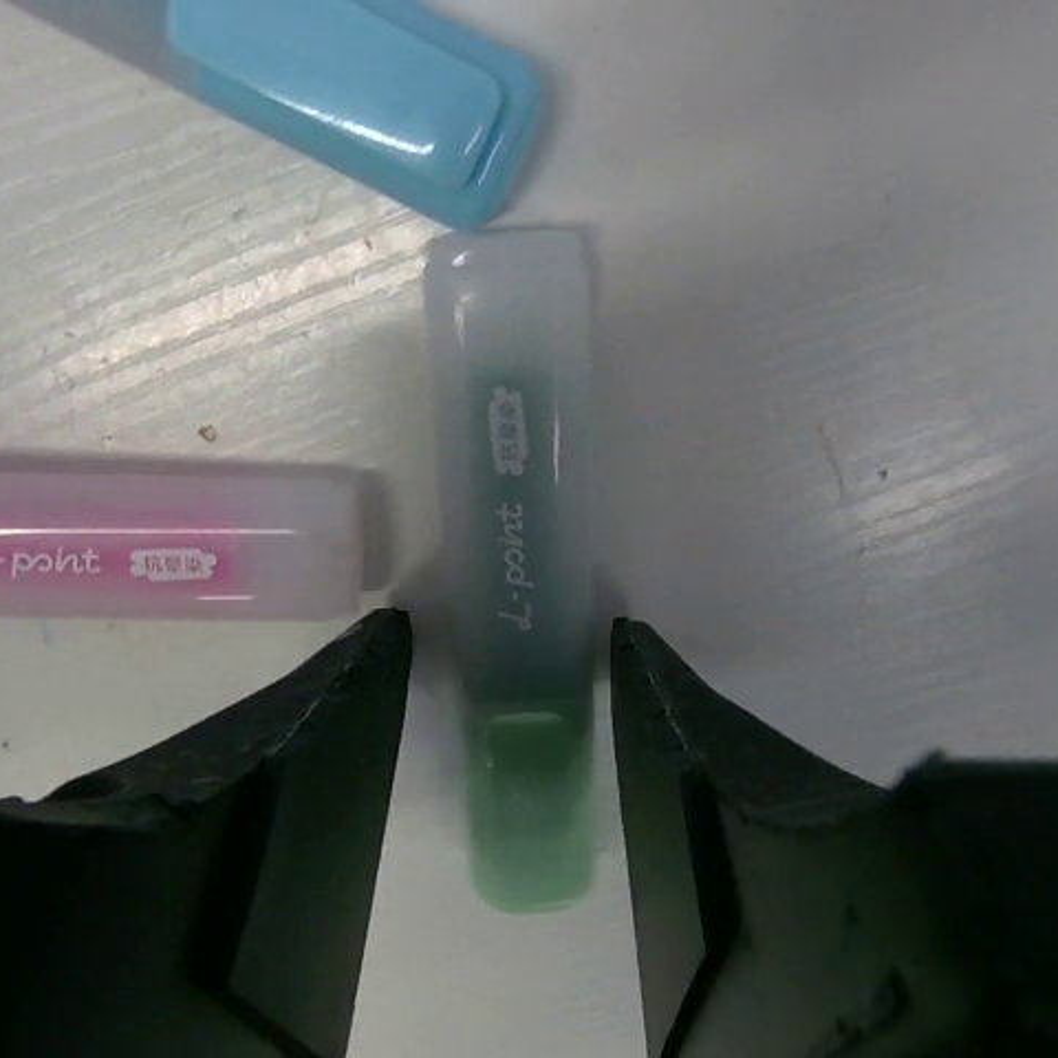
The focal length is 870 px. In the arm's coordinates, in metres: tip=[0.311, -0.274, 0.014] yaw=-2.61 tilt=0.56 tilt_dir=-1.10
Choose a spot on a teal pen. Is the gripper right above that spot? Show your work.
Teal pen: at (508, 296)
Spot straight below the gripper: (505, 633)
Gap right in the image ~ 0.001 m
Gap up in the image ~ 0.056 m
Image right, in the arm's axes = (cos(yaw), sin(yaw)) = (cos(-2.61), sin(-2.61)) = (-0.862, -0.507)
Image up, in the arm's axes = (-sin(yaw), cos(yaw)) = (0.507, -0.862)
Move = gap right * image right + gap up * image up = 0.001 * (-0.862, -0.507) + 0.056 * (0.507, -0.862) = (0.028, -0.049) m
New position = tip + move = (0.311, -0.274) + (0.028, -0.049) = (0.339, -0.323) m
Length of the move = sqrt(0.028**2 + (-0.049)**2) = 0.056 m
Lined up (within 0.02 m)? 0.056 >= 0.02, so no
